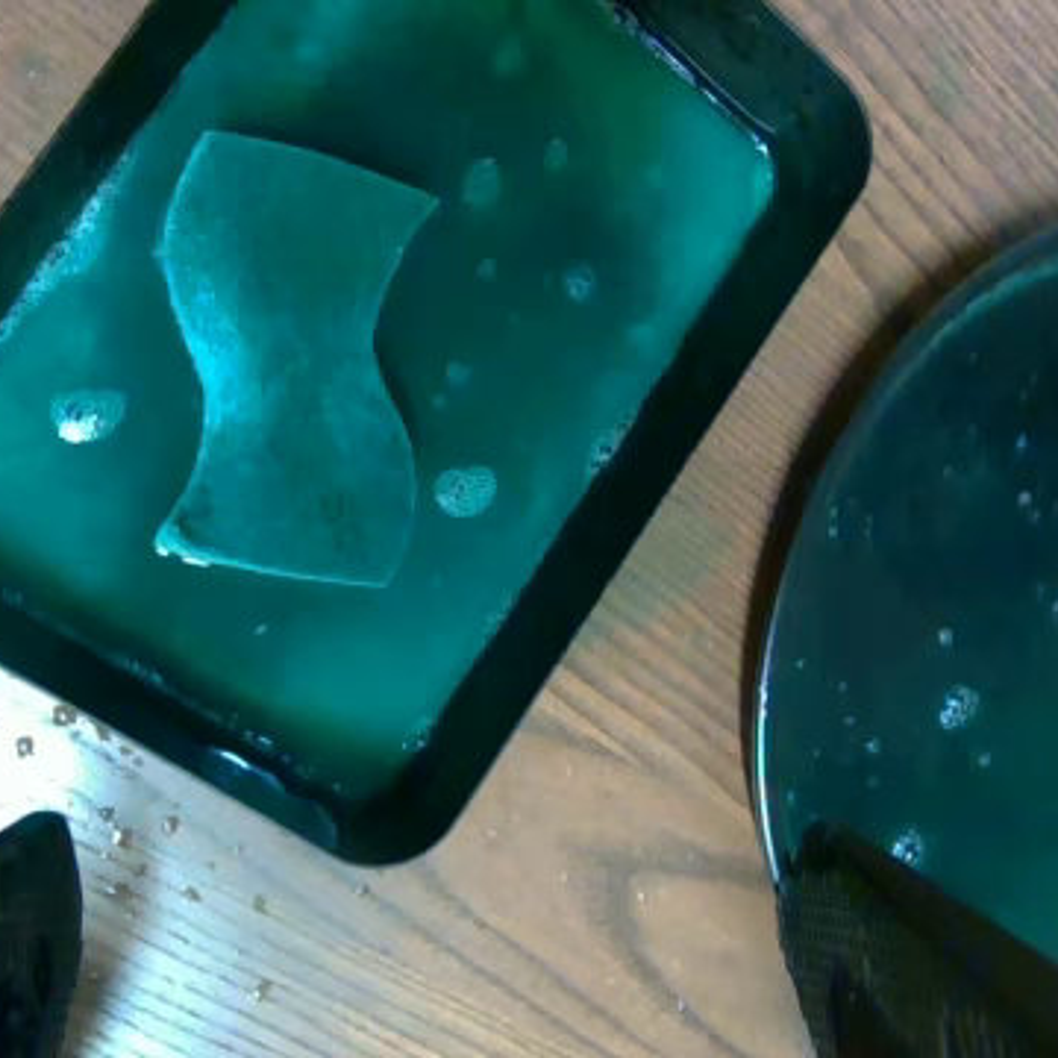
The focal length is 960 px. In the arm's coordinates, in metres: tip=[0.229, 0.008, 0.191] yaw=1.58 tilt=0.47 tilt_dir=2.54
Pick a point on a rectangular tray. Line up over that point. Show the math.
Rectangular tray: pixel (730, 42)
Where the gripper would land: (243, 593)
Offset right in the image ≈ 0.146 m
Offset up in the image ≈ 0.170 m
Image right, in the arm's axes = (cos(yaw), sin(yaw)) = (cos(1.58), sin(1.58)) = (-0.009, 1.000)
Image up, in the arm's axes = (-sin(yaw), cos(yaw)) = (-1.000, -0.009)
Move = offset right × image right + offset up × image up = 0.146 × (-0.009, 1.000) + 0.170 × (-1.000, -0.009) = (-0.171, 0.144) m
Target = tip + move = (0.229, 0.008) + (-0.171, 0.144) = (0.058, 0.152) m
Distance to move = √((-0.171)² + 0.144²) = 0.224 m
Already lined up (within 0.02 m)? 0.224 ≥ 0.02, so no
